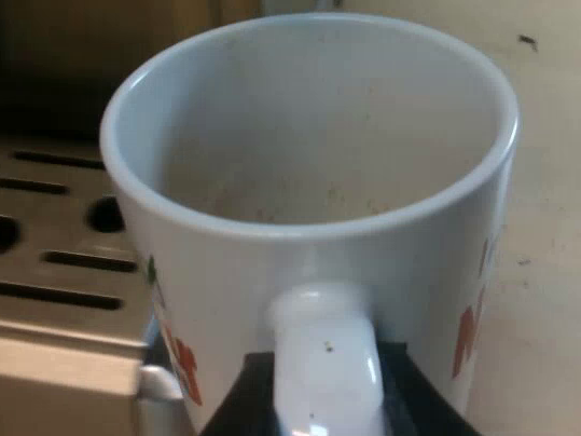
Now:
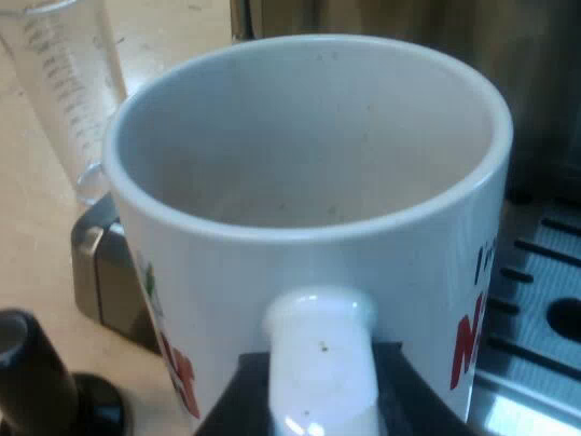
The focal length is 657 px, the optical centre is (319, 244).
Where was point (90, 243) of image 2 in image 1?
out of view
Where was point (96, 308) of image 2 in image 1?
out of view
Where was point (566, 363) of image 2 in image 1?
out of view
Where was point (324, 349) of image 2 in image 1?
moved
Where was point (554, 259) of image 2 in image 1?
out of view
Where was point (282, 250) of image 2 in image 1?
moved
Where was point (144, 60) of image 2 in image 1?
out of view
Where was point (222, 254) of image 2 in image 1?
moved
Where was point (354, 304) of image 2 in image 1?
moved
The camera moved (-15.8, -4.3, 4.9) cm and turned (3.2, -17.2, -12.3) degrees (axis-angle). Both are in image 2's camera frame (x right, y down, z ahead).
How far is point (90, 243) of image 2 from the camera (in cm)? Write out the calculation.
In image 1: out of view, so can't triangulate
Depth by eye ≈ 26.8 cm
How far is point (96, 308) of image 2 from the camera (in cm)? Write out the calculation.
In image 1: out of view, so can't triangulate
Depth by eye ≈ 28.6 cm
